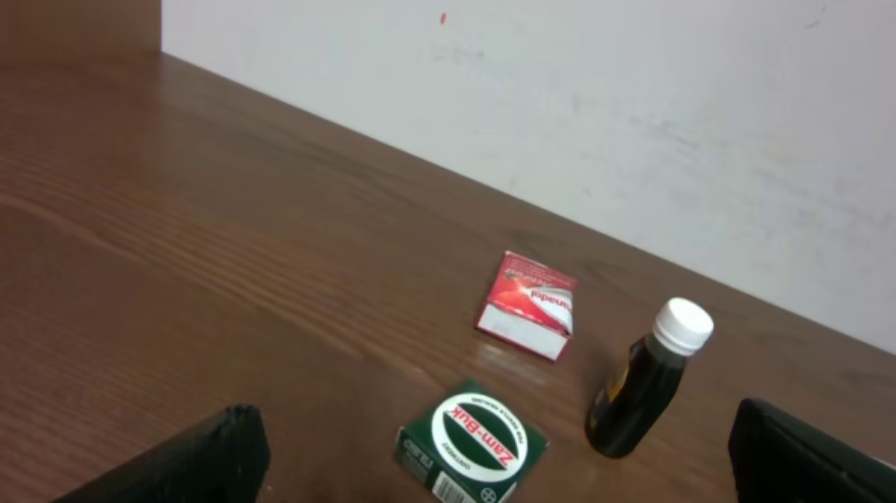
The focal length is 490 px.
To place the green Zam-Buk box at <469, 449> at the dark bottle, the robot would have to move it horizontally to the right in the image.
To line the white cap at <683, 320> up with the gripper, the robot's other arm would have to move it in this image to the left.
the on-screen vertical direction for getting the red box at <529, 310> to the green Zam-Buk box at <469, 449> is down
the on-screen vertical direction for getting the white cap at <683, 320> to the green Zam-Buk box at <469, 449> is down
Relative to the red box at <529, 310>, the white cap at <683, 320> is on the right in the image.
